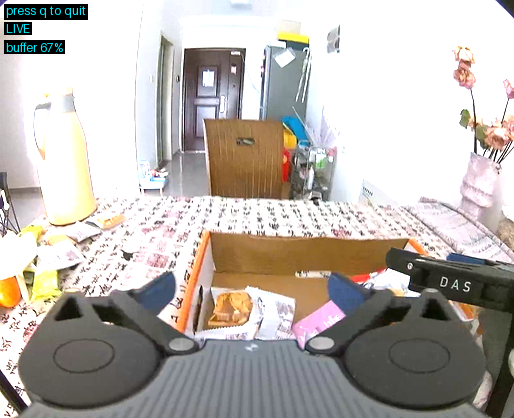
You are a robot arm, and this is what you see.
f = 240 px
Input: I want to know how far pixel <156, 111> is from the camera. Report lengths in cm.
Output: ~294 cm.
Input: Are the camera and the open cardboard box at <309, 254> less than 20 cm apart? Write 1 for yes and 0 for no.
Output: 0
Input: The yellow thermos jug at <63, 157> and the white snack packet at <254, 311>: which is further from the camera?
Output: The yellow thermos jug.
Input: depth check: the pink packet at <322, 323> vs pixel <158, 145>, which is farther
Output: Pixel <158, 145>.
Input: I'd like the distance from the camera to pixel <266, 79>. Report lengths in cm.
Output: ~258 cm.
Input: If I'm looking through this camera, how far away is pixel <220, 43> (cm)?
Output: ~362 cm.
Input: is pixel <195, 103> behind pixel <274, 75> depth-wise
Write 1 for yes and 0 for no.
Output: 1
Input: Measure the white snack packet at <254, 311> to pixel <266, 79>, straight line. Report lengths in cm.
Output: ~292 cm.
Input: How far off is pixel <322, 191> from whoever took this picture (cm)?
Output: ~210 cm.
